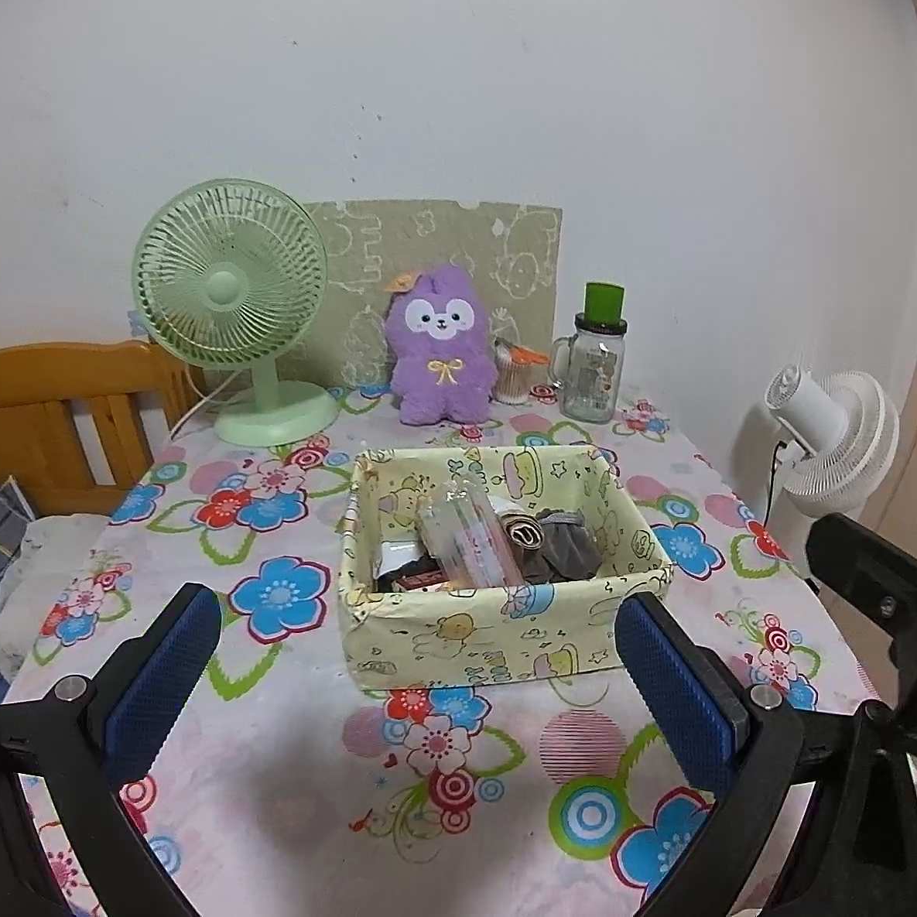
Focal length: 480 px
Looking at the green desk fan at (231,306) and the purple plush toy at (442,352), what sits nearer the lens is the green desk fan.
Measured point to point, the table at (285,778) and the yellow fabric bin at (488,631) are 15 centimeters apart.
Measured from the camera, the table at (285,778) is 23 centimeters away.
